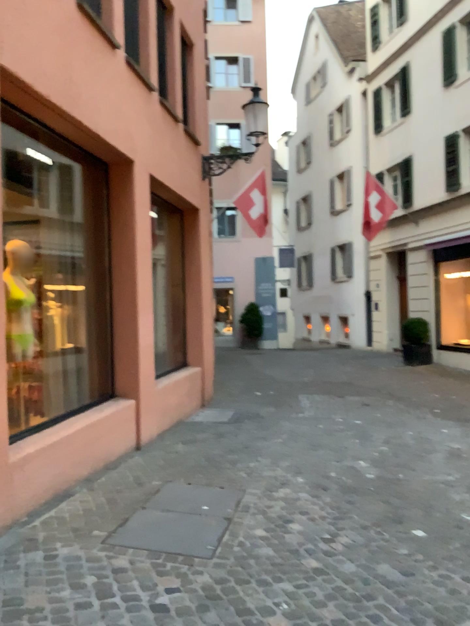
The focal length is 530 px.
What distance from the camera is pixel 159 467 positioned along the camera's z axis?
4672mm

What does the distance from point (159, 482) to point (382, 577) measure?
1984 millimetres

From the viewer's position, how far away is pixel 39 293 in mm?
4594

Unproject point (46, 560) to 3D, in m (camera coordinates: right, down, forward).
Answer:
(-1.06, 1.43, 2.96)

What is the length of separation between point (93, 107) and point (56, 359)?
233 cm

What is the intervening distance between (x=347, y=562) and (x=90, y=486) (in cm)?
207

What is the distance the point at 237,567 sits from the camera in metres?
3.00

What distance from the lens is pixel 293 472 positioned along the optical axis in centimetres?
475

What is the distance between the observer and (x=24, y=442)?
3.51 metres

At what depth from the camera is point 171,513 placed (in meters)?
3.75

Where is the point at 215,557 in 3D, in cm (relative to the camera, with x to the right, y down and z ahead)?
(-11, 149, 311)

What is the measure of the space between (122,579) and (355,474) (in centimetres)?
261

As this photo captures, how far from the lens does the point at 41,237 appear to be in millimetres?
4652

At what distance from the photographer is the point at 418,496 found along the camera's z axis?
4.36 metres

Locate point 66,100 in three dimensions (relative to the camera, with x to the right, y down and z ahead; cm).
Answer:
(-137, -168, 428)

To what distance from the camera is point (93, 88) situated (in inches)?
191
